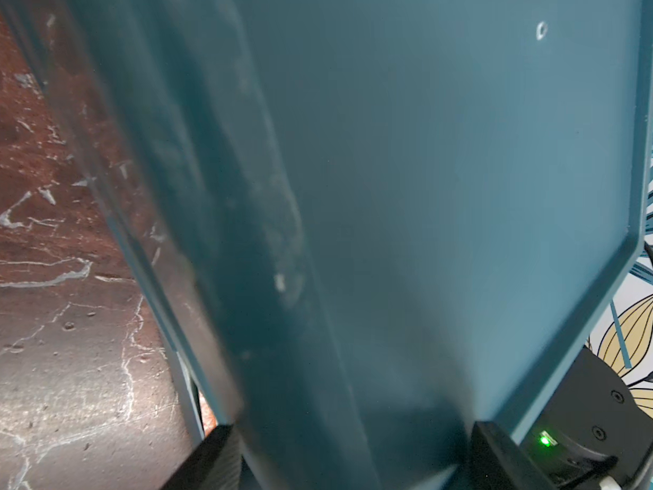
Give me the depth of point column 337, row 176.
~0.058 metres
Give me the depth of point column 489, row 171.
~0.084 metres
Give me the depth of point column 609, row 275.
~0.144 metres
Give me the depth of point column 62, row 274.
~0.225 metres
Give me the depth of point column 592, row 306.
~0.136 metres
Give me the depth of point column 556, row 151.
~0.103 metres
depth from camera for point column 518, row 79
~0.084 metres
